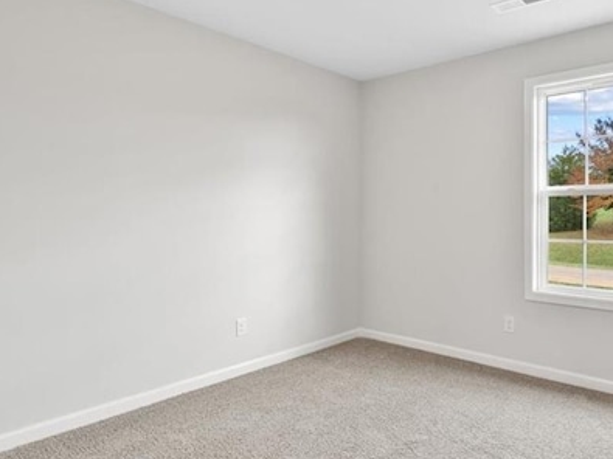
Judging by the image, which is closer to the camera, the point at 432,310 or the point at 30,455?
the point at 30,455

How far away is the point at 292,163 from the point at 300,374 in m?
1.65

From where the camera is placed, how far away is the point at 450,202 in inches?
153

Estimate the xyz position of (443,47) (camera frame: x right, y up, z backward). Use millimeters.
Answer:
(1037, 1379, -3551)

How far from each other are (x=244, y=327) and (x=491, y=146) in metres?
2.33

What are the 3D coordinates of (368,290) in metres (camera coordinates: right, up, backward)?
(0.60, -0.58, -4.54)

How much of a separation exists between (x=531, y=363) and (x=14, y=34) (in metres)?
3.77

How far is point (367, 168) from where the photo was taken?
4530mm

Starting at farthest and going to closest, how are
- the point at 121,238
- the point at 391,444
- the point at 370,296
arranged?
the point at 370,296 → the point at 121,238 → the point at 391,444

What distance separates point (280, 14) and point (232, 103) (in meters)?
0.73

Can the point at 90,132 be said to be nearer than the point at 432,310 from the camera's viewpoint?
Yes

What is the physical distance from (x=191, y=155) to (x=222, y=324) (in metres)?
1.20

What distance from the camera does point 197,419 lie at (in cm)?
285

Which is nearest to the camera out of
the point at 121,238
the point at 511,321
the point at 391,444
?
the point at 391,444

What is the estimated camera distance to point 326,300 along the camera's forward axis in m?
4.29

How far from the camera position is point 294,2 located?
2.90 m

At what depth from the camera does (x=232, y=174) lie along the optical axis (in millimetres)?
3546

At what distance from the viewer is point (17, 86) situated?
2587 millimetres

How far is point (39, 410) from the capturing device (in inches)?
106

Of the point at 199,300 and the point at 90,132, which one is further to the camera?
the point at 199,300

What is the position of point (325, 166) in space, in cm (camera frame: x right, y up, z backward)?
(18, 55, -424)

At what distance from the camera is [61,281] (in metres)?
2.75

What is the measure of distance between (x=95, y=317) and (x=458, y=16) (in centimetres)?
285
